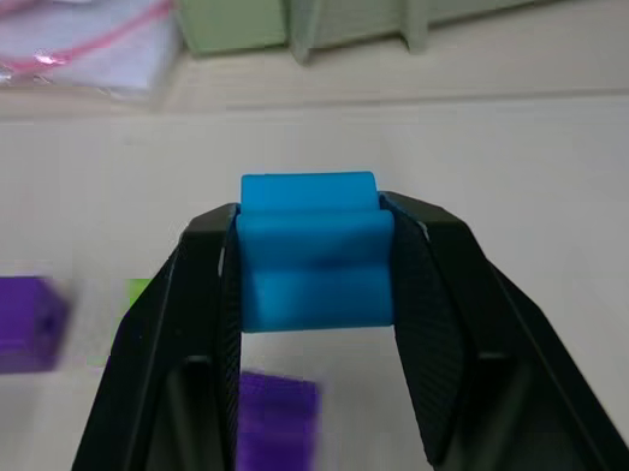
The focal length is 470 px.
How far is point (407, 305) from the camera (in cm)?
7.7
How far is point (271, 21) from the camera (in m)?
0.30
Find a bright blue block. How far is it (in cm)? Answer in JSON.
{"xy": [310, 249], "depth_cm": 8.4}
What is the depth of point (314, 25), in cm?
27.4
